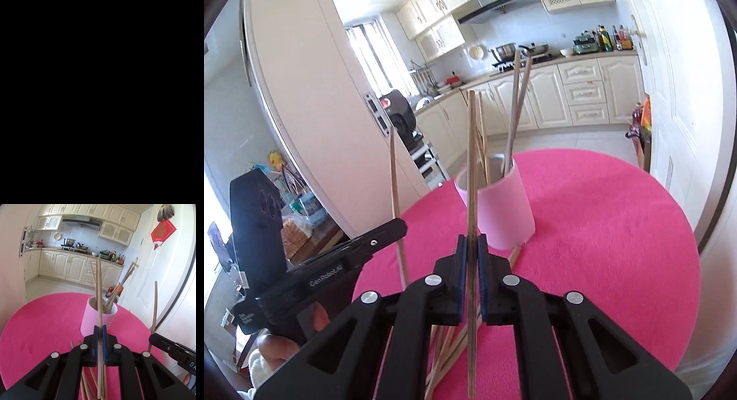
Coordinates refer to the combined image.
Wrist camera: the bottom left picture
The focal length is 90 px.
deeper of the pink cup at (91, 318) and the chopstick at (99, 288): the pink cup
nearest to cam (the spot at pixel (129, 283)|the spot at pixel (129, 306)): the spot at pixel (129, 306)
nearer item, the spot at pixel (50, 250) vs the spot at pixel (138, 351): the spot at pixel (138, 351)
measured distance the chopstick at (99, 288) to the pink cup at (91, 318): 9 cm
